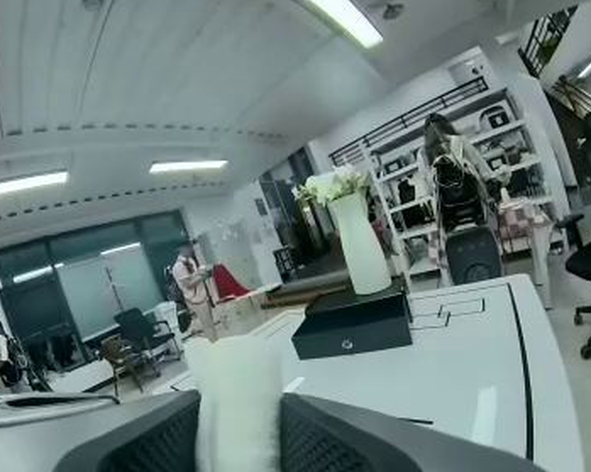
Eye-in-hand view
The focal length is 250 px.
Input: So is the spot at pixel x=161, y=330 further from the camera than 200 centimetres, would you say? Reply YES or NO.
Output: YES
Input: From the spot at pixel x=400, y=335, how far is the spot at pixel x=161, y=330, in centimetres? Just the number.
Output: 393.3
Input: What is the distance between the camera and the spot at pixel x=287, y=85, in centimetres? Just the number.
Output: 309.3
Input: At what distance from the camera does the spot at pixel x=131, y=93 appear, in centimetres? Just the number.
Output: 200.5
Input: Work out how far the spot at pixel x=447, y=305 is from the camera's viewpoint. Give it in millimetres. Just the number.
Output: 543
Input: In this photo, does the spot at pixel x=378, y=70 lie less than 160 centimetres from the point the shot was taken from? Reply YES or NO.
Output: NO
